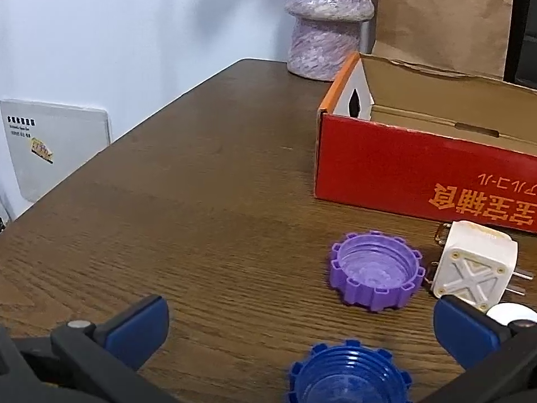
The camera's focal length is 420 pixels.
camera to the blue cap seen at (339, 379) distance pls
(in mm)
about 166 mm
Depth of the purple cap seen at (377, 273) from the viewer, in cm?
about 23.2 cm
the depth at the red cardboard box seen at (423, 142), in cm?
about 27.3 cm
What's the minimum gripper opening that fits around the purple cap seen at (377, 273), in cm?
about 5.5 cm
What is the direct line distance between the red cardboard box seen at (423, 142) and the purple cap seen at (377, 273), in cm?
about 9.8 cm
